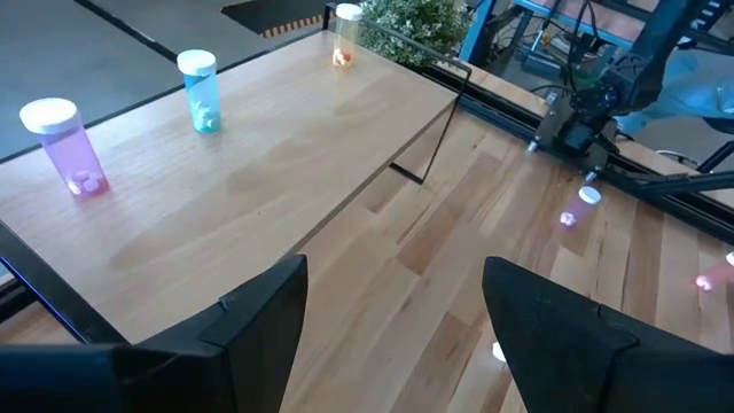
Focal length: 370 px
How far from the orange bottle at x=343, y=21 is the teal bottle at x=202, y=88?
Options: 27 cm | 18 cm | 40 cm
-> 18 cm
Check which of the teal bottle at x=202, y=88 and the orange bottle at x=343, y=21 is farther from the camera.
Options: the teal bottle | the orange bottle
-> the orange bottle
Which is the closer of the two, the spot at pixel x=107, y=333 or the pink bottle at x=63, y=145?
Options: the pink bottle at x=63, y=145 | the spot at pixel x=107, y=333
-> the spot at pixel x=107, y=333
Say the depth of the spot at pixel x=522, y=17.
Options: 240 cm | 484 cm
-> 240 cm
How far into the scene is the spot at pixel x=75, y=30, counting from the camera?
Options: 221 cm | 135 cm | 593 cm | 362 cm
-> 221 cm
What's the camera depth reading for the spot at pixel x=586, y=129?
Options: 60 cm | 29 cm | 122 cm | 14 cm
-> 60 cm
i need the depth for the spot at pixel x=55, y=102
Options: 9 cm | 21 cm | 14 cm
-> 21 cm
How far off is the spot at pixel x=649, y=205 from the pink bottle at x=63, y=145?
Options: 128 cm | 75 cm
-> 75 cm
